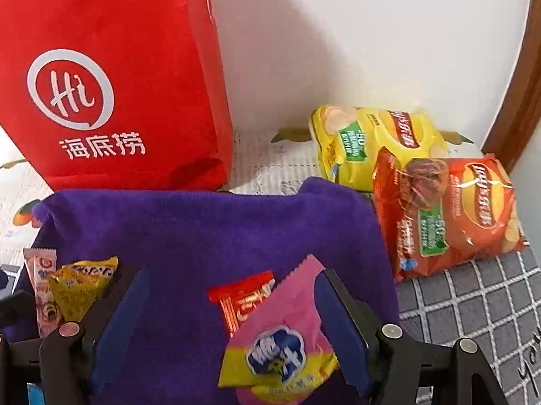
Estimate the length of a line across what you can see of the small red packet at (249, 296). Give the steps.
Actual size ≈ 4.8 cm
Edges: (222, 312), (274, 283)
Size in pixels = √((274 − 222)² + (312 − 283)²) = 60 px
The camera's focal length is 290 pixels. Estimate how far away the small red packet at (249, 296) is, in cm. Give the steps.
Depth = focal length × actual size ÷ size in pixels = 290 × 4.8 ÷ 60 = 23.2 cm
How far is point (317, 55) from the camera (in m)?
0.294
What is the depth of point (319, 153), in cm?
30.3
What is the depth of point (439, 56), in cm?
26.8
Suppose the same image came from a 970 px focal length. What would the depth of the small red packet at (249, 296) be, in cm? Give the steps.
Depth = focal length × actual size ÷ size in pixels = 970 × 4.8 ÷ 60 = 77.6 cm
